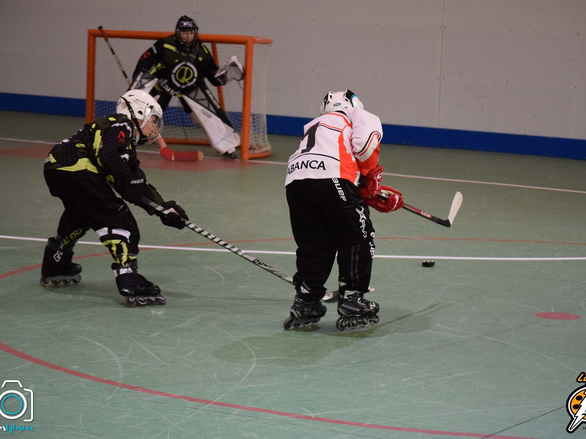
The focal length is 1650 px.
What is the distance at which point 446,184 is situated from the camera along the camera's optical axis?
1892 centimetres

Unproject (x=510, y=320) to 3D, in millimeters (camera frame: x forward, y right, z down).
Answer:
(8990, 1187, 554)

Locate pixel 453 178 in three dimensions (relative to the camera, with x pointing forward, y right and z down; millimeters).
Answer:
(19922, 1937, -498)

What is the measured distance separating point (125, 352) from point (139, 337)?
49 centimetres

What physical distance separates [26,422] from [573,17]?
19.1 m

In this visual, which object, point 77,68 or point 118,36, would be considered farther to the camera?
point 77,68

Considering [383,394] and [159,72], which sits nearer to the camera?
[383,394]

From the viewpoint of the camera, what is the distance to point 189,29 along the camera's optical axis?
20.7 m

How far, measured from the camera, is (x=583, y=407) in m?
6.55

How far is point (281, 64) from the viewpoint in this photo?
27409mm

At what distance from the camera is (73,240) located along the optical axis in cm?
979

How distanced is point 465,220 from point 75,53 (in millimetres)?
15854

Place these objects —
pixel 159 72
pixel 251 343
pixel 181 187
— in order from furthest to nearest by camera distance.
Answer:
1. pixel 159 72
2. pixel 181 187
3. pixel 251 343

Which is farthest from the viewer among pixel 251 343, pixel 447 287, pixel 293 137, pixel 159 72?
pixel 293 137

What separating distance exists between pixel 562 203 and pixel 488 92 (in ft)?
27.6

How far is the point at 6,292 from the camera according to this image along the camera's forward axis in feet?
31.2

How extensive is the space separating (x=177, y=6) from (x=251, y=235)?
15.6 metres

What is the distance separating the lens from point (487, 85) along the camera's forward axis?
2518 cm

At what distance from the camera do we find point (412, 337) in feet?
27.4

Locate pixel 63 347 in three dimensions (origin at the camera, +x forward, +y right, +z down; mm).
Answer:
(7736, -1075, 599)

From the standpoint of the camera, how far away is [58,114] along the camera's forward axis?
98.6 ft

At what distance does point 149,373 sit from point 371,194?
2.22 m

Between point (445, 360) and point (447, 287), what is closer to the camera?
point (445, 360)
